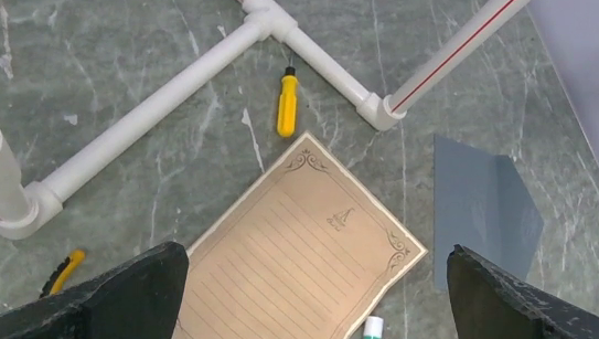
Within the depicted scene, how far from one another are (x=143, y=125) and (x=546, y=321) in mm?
460

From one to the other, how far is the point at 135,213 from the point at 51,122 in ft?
0.39

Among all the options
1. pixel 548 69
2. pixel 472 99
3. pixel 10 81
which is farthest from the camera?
pixel 548 69

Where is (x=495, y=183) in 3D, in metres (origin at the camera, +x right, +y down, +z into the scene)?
(0.285, 0.021, 0.670)

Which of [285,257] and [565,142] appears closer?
[285,257]

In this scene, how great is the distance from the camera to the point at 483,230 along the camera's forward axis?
24.69 inches

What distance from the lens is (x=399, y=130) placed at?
2.098 feet

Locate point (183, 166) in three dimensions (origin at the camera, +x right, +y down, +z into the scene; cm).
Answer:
(-12.0, -0.3, 50.9)

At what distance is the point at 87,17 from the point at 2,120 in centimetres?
14.8

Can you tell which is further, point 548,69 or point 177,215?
point 548,69

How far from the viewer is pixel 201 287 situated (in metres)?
0.46

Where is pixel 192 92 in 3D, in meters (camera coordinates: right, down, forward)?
(-0.115, -0.083, 0.532)

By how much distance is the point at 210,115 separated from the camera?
543 millimetres

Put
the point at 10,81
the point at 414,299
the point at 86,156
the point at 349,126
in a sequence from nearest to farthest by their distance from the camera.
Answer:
the point at 86,156
the point at 10,81
the point at 414,299
the point at 349,126

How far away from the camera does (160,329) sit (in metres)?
0.13

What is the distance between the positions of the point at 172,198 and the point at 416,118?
35.1 centimetres

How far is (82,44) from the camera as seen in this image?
52.1cm

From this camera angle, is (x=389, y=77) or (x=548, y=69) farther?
(x=548, y=69)

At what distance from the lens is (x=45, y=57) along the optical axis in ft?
1.65

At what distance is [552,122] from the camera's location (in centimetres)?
77.7

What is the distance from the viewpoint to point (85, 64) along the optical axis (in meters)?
0.51

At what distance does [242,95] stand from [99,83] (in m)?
0.15

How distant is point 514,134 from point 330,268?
405 mm
